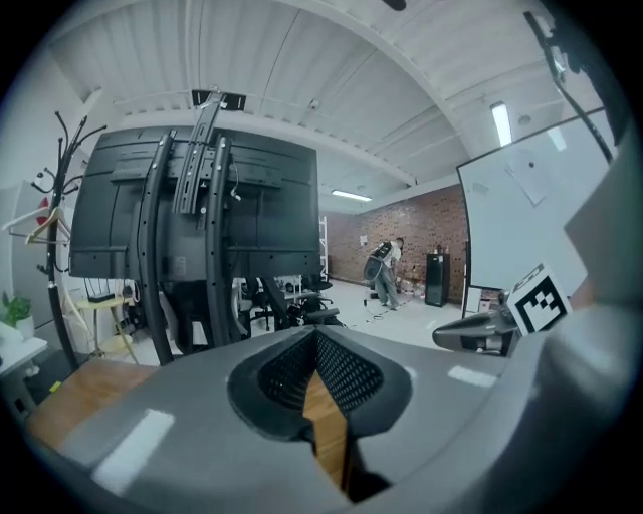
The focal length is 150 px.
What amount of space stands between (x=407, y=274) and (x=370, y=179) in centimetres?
222.3

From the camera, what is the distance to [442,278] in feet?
7.29

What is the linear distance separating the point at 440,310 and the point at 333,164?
3.14 metres

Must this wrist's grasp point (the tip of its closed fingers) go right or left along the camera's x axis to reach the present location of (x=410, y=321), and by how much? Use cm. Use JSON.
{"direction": "right", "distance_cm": 132.3}

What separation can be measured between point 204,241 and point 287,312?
2.906 ft

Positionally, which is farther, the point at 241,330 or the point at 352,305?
the point at 352,305

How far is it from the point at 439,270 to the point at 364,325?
1720mm

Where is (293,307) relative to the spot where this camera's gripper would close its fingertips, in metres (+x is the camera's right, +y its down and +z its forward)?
(-0.207, 0.394, 1.114)

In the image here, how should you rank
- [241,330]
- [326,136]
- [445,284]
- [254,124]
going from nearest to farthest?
[241,330] < [254,124] < [326,136] < [445,284]

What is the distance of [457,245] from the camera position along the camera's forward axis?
2.22 meters

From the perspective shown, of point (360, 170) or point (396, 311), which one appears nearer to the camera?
point (396, 311)

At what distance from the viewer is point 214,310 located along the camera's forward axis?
367 mm

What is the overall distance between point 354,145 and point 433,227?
7.218ft

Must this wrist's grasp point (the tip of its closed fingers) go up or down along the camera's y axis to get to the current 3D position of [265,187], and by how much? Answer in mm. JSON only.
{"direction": "up", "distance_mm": 296}

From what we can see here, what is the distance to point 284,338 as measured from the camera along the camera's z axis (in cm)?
9.2

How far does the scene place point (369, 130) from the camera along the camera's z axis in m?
1.68

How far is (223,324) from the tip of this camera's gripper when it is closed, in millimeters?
421

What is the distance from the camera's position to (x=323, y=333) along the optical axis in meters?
0.10

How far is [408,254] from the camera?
10.001 ft

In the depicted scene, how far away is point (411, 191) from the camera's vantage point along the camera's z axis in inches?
114.82

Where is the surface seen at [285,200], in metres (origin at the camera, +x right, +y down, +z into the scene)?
(-0.133, -0.228, 0.607)

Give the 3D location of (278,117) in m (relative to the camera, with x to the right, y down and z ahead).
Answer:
(-0.488, -1.726, 1.491)

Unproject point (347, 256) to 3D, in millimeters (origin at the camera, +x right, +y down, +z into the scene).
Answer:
(898, 58, 4551)

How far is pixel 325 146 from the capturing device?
1.87m

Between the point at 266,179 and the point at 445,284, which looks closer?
the point at 266,179

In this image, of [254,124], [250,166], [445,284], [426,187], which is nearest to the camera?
[250,166]

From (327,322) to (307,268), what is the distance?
72.4cm
